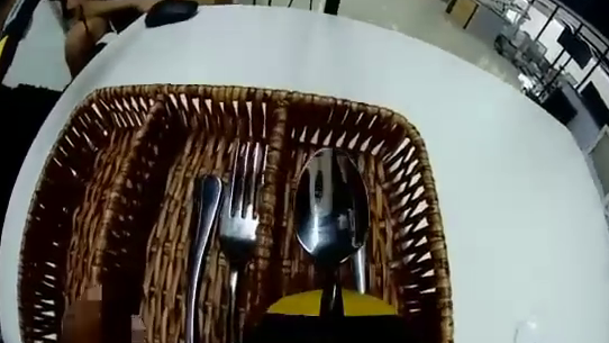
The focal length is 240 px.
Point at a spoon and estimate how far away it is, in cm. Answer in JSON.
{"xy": [330, 195], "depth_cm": 13.3}
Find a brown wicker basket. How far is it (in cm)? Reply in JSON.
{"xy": [148, 146], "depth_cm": 12.5}
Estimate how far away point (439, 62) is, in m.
0.368
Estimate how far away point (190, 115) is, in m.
0.148
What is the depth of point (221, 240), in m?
0.136
